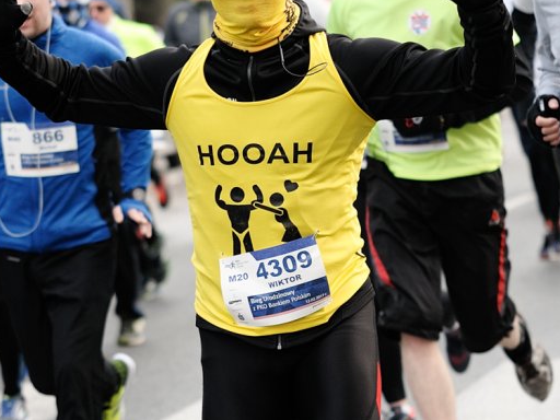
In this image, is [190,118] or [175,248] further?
[175,248]

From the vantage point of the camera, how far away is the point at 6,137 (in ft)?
22.5

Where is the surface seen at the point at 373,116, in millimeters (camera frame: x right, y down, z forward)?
(242, -242, 4564)

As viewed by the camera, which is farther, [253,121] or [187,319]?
[187,319]

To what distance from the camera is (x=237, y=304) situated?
4.58 meters

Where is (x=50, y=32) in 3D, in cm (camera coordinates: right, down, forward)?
(-88, -69, 681)

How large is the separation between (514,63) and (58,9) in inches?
174

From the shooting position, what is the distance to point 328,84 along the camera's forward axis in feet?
14.9

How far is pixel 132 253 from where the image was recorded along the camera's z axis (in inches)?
427

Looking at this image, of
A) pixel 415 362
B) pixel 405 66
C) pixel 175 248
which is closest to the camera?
pixel 405 66

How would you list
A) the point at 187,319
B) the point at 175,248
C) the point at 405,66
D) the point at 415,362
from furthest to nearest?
the point at 175,248 > the point at 187,319 > the point at 415,362 > the point at 405,66

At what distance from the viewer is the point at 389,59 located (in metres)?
4.52

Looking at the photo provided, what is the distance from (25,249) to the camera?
6.78 m

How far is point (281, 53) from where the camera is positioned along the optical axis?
15.0 ft

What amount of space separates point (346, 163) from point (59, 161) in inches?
93.4

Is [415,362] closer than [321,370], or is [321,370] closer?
[321,370]

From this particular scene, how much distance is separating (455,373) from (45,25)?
336cm

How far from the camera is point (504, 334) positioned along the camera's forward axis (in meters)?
7.07

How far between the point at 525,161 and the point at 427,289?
599 inches

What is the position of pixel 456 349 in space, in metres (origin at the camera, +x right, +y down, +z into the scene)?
(0.84, 0.66, 8.38)

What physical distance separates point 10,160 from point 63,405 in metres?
0.99

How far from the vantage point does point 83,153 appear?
6.80 metres

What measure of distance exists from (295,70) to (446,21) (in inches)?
89.8
